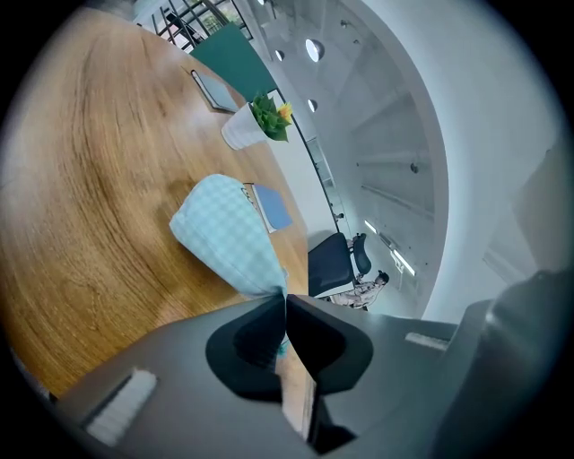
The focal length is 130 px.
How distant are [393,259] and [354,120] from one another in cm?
492.6

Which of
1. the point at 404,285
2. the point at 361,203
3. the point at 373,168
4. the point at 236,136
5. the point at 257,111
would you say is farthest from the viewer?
the point at 361,203

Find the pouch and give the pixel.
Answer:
(224, 228)

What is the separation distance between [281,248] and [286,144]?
2.256 feet

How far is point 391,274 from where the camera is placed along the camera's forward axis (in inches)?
143.81

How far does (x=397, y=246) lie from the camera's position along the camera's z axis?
375.1 centimetres

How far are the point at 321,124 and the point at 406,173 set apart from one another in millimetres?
3518

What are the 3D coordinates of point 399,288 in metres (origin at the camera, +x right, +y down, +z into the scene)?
(3.676, 2.003, 3.434)

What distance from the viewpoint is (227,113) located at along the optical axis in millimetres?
354

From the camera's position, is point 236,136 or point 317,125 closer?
point 236,136

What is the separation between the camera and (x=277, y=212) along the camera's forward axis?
45.5 cm

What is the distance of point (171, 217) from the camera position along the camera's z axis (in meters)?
0.132

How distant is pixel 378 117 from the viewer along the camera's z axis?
2626mm

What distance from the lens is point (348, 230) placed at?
566.3 cm

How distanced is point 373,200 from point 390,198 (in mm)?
1020

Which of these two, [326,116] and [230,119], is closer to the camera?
[230,119]

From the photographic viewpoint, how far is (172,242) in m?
0.125

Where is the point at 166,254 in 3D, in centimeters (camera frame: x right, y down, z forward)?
(-12.7, 2.9, 11.4)
